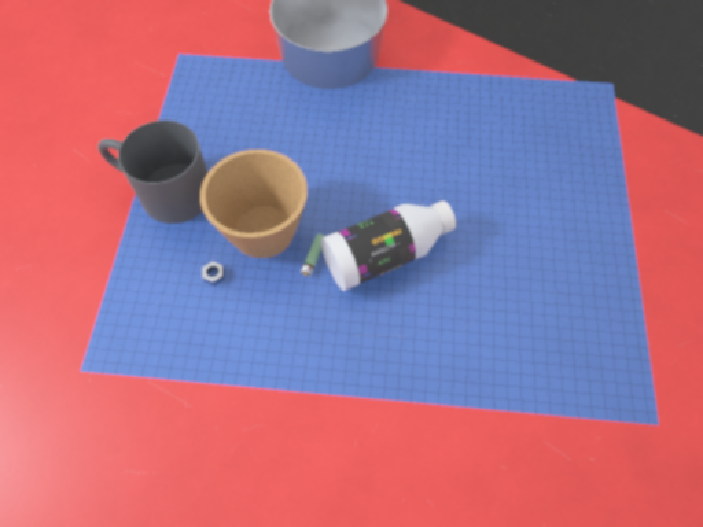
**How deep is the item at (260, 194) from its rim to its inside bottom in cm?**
6.6 cm

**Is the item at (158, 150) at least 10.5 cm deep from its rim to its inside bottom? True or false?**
False

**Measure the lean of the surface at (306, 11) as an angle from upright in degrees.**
7 degrees

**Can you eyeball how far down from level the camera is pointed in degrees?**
62 degrees

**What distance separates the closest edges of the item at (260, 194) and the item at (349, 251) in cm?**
2.6 cm

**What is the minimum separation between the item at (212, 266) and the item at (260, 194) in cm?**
2.2 cm

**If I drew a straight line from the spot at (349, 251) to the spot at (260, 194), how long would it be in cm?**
12.8 cm

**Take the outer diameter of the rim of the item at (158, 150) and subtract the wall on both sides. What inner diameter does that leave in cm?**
7.4 cm

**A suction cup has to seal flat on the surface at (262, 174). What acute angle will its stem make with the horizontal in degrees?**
14 degrees

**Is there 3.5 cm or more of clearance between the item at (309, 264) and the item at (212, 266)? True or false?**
True

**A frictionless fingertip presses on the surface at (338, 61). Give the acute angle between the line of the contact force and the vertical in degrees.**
84 degrees

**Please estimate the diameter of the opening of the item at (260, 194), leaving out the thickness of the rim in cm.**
8.9 cm

